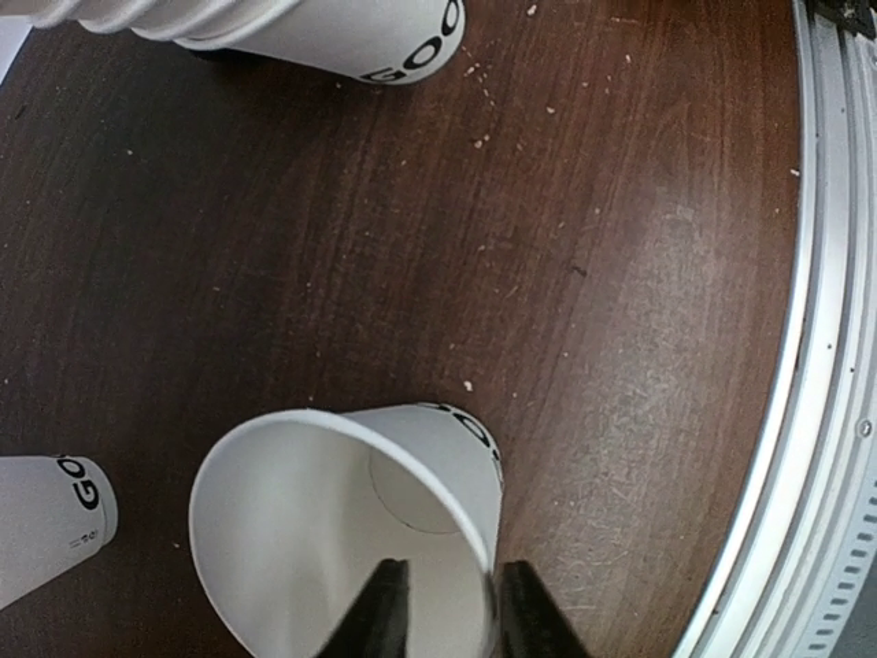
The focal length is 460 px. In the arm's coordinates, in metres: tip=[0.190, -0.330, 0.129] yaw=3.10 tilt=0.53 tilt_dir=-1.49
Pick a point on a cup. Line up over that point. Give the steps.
Cup: at (329, 520)
Where the gripper would land: (474, 481)
Gap right in the picture ≈ -0.047 m
Gap up in the picture ≈ -0.002 m
Picture right, in the arm's axes = (cos(yaw), sin(yaw)) = (cos(3.10), sin(3.10)) = (-0.999, 0.042)
Picture up, in the arm's axes = (-sin(yaw), cos(yaw)) = (-0.042, -0.999)
Move = gap right × picture right + gap up × picture up = -0.047 × (-0.999, 0.042) + (-0.002) × (-0.042, -0.999) = (0.047, 0.000) m
Goal = tip + move = (0.190, -0.330) + (0.047, 0.000) = (0.237, -0.330) m
Distance to move = √(0.047² + 0.000²) = 0.047 m
Lined up before moving (within 0.02 m)? 0.047 ≥ 0.02, so no
